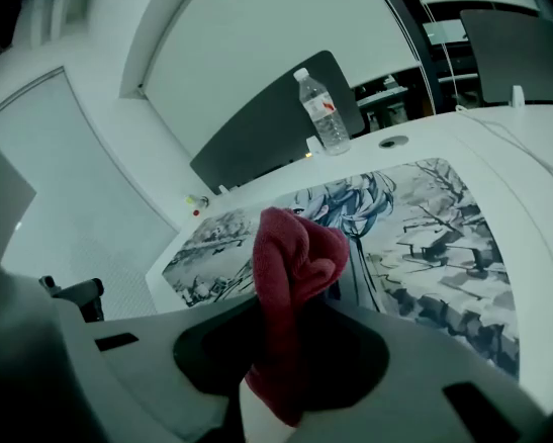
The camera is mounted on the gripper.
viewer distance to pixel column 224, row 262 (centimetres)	29.5
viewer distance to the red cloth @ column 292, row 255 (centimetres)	9.3
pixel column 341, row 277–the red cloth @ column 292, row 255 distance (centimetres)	8.2
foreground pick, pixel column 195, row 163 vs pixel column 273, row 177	pixel column 273, row 177
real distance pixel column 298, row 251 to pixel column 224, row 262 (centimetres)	24.1
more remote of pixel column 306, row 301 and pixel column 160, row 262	pixel column 160, row 262
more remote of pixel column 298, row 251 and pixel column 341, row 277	pixel column 341, row 277
